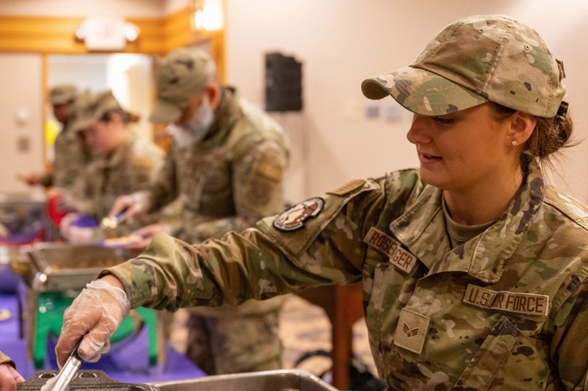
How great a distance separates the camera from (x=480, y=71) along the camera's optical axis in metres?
1.27

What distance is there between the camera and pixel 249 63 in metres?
6.34

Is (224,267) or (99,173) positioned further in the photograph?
(99,173)

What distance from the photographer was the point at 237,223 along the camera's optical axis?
2829 mm

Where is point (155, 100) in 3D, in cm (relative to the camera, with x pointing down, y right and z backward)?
(-36, -52, -302)

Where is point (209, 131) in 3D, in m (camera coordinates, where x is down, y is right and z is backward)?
(-0.24, -0.32, -3.00)

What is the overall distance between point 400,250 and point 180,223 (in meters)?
1.81

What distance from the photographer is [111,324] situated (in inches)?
52.9

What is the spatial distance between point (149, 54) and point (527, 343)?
7.49m

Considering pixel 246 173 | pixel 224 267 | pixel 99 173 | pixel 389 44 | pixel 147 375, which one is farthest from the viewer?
pixel 389 44

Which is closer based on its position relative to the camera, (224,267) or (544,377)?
(544,377)

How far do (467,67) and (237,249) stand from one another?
1.91 feet

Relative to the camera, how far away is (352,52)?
6.00 m

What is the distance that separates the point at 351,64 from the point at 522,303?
491 cm

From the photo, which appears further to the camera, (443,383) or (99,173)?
(99,173)

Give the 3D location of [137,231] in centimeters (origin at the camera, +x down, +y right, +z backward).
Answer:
(14, -61, -314)

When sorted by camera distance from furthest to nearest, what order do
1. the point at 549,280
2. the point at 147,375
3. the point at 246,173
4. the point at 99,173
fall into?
the point at 99,173 > the point at 246,173 > the point at 147,375 > the point at 549,280

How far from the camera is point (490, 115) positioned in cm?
130

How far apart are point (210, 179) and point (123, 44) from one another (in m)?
5.53

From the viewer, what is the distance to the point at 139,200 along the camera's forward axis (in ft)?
11.4

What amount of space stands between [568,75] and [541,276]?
3186mm

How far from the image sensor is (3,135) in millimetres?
7987

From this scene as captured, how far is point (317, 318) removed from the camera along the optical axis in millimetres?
5443
